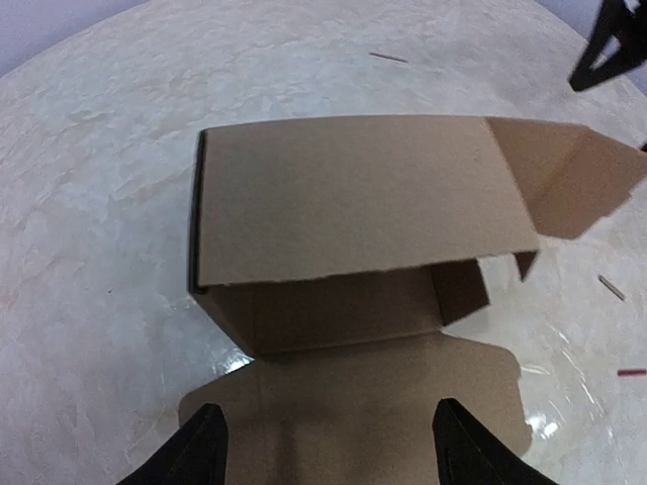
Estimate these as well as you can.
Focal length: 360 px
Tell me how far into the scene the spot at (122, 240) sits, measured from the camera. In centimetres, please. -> ~20.7 cm
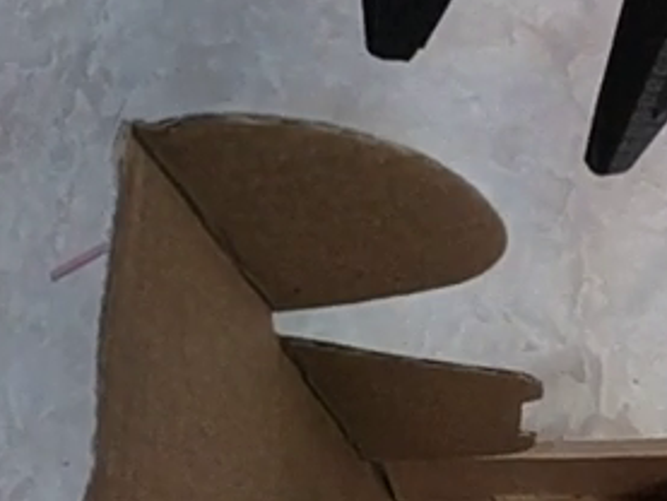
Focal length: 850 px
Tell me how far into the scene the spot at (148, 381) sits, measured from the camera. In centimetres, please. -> ~9.0 cm
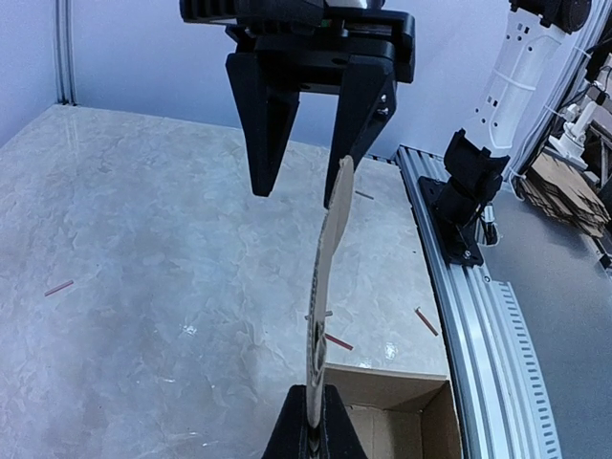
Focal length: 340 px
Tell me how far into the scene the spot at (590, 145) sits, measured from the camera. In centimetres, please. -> ~265.9 cm
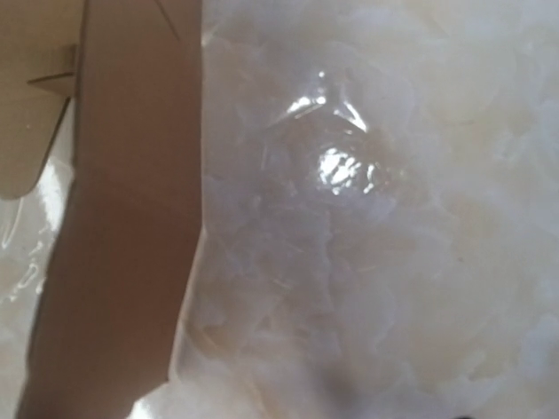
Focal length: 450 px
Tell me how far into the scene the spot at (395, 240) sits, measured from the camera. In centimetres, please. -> ~17.0 cm
